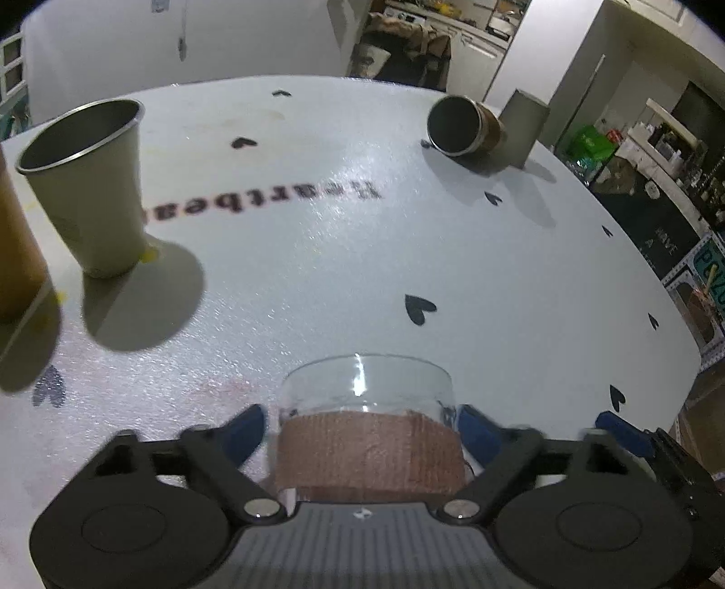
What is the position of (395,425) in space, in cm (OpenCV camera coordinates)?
(1.0, 2.9, 10.1)

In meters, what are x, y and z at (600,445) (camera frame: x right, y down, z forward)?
(0.069, 0.033, 0.076)

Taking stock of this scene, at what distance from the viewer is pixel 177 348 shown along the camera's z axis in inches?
6.38

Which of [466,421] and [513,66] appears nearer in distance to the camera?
[466,421]

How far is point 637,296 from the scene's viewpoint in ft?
1.10

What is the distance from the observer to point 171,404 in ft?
0.48

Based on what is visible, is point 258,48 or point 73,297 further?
point 258,48

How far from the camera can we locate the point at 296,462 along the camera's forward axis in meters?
0.10

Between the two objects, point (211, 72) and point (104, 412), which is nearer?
point (104, 412)

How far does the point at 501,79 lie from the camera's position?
1.37 meters

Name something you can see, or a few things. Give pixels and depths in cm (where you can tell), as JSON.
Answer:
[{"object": "upright metal cup", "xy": [91, 181], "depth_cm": 11.3}, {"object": "orange cup", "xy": [14, 244]}, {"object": "white table", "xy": [316, 271], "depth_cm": 21.2}, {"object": "inverted grey cup", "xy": [525, 127], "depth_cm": 36.5}, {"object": "brown band", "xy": [491, 131]}]

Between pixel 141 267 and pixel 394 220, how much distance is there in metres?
0.19

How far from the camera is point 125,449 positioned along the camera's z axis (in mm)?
76

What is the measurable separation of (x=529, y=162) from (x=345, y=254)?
1.343ft

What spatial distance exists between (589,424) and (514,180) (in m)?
0.32

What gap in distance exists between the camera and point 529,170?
0.42 m

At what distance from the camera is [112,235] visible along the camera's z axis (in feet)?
0.50

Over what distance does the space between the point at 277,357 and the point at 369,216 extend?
0.14 metres
